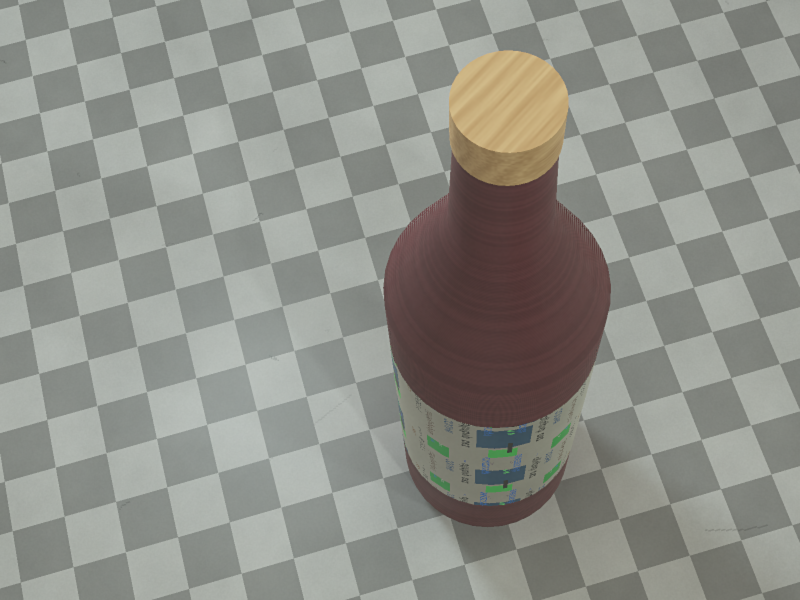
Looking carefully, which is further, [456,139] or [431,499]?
[431,499]

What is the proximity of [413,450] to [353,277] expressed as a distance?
13.1cm

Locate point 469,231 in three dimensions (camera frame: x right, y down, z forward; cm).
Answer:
(2.0, -1.9, 35.8)

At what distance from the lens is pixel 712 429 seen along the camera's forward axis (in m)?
0.591

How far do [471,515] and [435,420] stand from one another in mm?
120

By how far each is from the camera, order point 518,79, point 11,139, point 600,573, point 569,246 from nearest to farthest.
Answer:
point 518,79, point 569,246, point 600,573, point 11,139

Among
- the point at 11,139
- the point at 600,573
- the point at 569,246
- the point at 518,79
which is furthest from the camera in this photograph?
the point at 11,139

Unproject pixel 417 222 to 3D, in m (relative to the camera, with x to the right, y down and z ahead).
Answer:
(0.006, -0.025, 0.412)

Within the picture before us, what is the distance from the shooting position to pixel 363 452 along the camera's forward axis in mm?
595

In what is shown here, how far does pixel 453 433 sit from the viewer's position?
457 millimetres

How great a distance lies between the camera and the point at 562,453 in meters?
0.516

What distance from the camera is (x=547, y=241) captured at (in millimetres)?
371

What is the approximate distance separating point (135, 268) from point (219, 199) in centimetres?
5.6

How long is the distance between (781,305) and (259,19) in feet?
1.039

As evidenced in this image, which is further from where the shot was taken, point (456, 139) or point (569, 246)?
point (569, 246)

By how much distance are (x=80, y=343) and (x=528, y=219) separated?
13.36 inches

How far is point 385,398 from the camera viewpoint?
60.5 cm

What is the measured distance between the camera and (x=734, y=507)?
57.6 centimetres

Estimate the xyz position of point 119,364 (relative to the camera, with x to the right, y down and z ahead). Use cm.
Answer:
(-13.7, 3.2, 61.8)

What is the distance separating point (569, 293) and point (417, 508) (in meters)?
0.221

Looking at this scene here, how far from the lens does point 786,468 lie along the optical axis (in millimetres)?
583

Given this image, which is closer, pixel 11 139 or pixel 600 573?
pixel 600 573

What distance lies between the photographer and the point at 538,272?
1.230 feet
